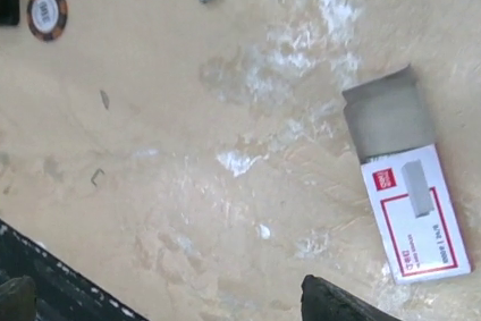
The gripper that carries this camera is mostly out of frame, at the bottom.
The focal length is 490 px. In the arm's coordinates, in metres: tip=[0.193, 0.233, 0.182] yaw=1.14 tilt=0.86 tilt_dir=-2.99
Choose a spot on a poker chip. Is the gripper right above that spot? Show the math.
Poker chip: pixel (48, 10)
Spot straight below the gripper: (320, 239)
Offset right in the image ≈ -0.202 m
Offset up in the image ≈ 0.158 m
Image right, in the arm's axes = (cos(yaw), sin(yaw)) = (cos(1.14), sin(1.14)) = (0.418, 0.909)
Image up, in the arm's axes = (-sin(yaw), cos(yaw)) = (-0.909, 0.418)
Move = offset right × image right + offset up × image up = -0.202 × (0.418, 0.909) + 0.158 × (-0.909, 0.418) = (-0.228, -0.118) m
New position = tip + move = (0.193, 0.233) + (-0.228, -0.118) = (-0.035, 0.115) m
Distance to move = √((-0.228)² + (-0.118)²) = 0.257 m
Lined up (within 0.02 m)? 0.257 ≥ 0.02, so no
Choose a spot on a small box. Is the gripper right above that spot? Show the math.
Small box: pixel (385, 112)
Spot straight below the gripper: (320, 239)
Offset right in the image ≈ 0.035 m
Offset up in the image ≈ 0.072 m
Image right, in the arm's axes = (cos(yaw), sin(yaw)) = (cos(1.14), sin(1.14)) = (0.418, 0.909)
Image up, in the arm's axes = (-sin(yaw), cos(yaw)) = (-0.909, 0.418)
Move = offset right × image right + offset up × image up = 0.035 × (0.418, 0.909) + 0.072 × (-0.909, 0.418) = (-0.051, 0.062) m
New position = tip + move = (0.193, 0.233) + (-0.051, 0.062) = (0.142, 0.295) m
Distance to move = √((-0.051)² + 0.062²) = 0.080 m
Lined up (within 0.02 m)? 0.080 ≥ 0.02, so no
